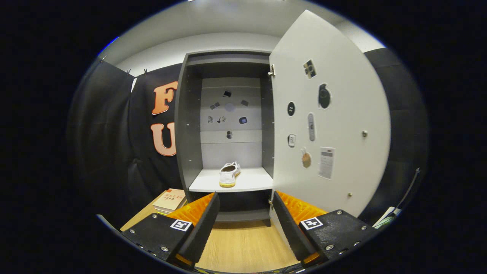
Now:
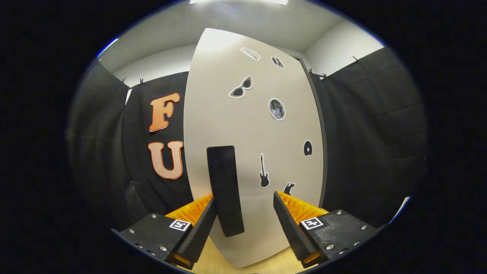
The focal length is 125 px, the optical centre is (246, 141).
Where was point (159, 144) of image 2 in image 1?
[160, 125]
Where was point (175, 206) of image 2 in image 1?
[171, 181]
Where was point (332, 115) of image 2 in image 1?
hidden
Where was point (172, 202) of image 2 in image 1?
[168, 178]
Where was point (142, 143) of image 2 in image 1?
[146, 124]
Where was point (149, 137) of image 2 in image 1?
[152, 119]
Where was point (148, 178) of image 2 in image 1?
[149, 156]
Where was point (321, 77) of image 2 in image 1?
hidden
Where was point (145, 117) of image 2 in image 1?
[148, 102]
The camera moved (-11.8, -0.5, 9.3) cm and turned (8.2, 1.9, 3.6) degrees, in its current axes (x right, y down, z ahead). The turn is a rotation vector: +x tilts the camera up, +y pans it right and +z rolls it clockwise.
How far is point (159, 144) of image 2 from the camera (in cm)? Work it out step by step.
In image 1: (160, 125)
Lens distortion: too large to triangulate
Depth ≈ 73.3 cm
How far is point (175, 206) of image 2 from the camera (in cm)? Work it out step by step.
In image 1: (171, 181)
Lens distortion: too large to triangulate
Depth ≈ 69.8 cm
